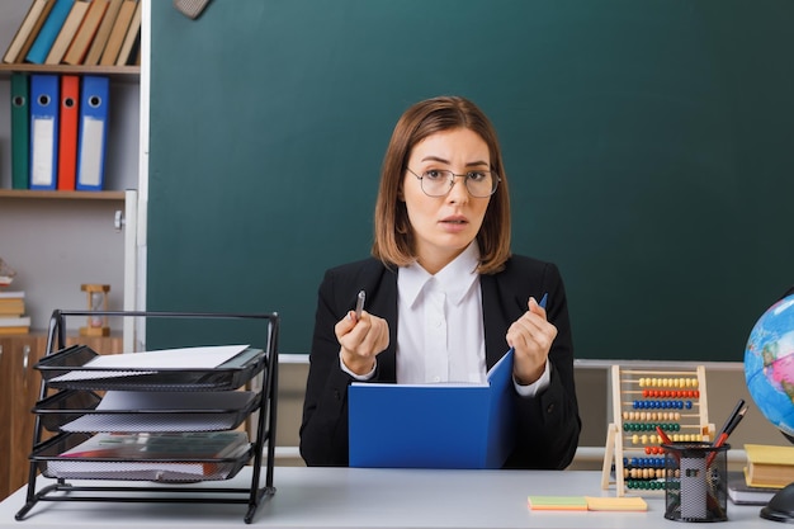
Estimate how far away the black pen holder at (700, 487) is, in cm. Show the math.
Edges: (696, 442), (696, 522)
Real span ~ 11.1 cm
Apparent span = 522 - 442 = 80 px
Focal length ~ 980 px
Depth = focal length * real span / apparent span = 980 * 11.1 / 80 = 136.0 cm
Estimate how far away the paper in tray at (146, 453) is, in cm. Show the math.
Edges: (48, 460), (243, 456)
Real span ~ 26.5 cm
Apparent span = sqrt((243 - 48)**2 + (460 - 456)**2) = 195 px
Depth = focal length * real span / apparent span = 980 * 26.5 / 195 = 133.2 cm
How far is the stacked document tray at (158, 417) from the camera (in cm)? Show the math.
Edges: (36, 405), (258, 408)
Real span ~ 30.3 cm
Apparent span = sqrt((258 - 36)**2 + (408 - 405)**2) = 222 px
Depth = focal length * real span / apparent span = 980 * 30.3 / 222 = 133.8 cm
